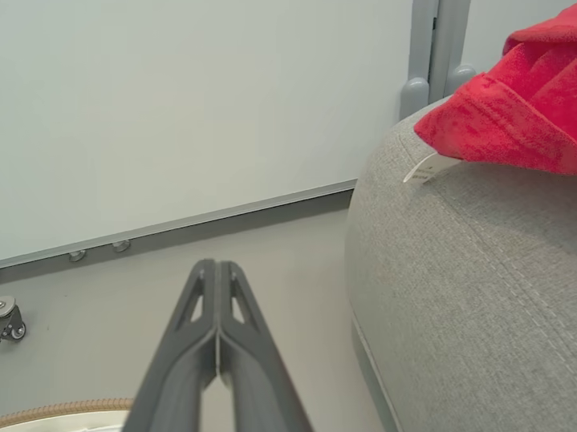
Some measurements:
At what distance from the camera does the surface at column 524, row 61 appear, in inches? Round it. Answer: Roughly 11 inches.
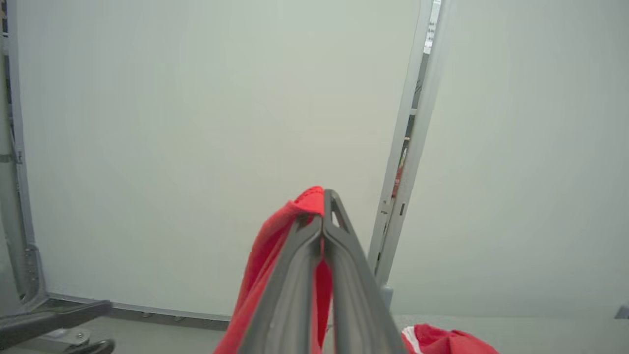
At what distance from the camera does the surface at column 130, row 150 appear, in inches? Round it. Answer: Roughly 24 inches.
